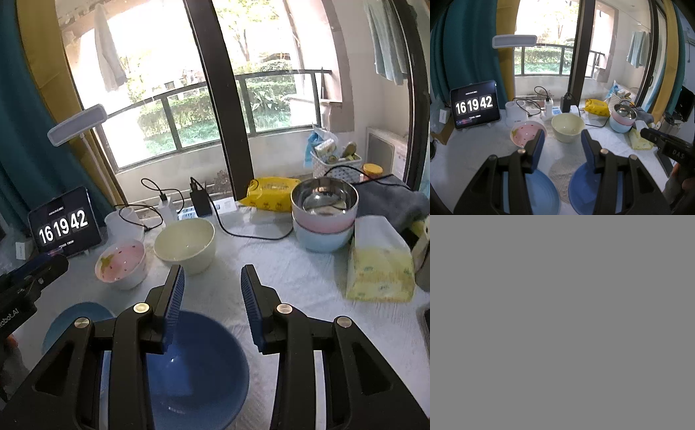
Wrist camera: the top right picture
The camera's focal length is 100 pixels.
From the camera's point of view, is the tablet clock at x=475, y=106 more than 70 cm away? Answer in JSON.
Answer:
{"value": false}
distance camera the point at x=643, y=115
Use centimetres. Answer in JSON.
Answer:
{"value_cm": 42.9}
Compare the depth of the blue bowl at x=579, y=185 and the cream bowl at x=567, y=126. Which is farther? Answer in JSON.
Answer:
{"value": "cream bowl"}
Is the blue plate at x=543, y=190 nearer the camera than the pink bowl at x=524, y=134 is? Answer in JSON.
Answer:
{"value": true}
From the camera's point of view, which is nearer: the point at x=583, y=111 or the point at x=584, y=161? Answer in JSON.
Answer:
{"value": "point at x=584, y=161"}
